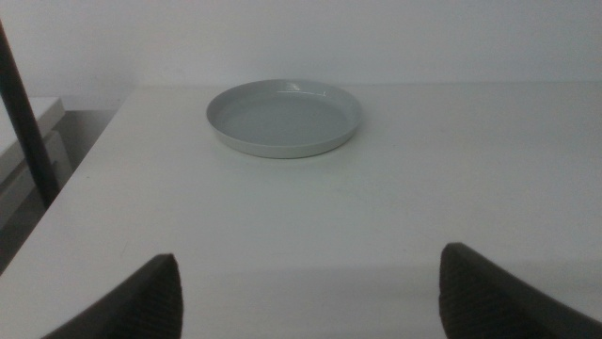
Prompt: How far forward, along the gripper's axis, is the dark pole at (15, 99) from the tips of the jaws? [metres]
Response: 0.259 m.

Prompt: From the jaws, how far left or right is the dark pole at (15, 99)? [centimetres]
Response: Left by 24.5 cm.

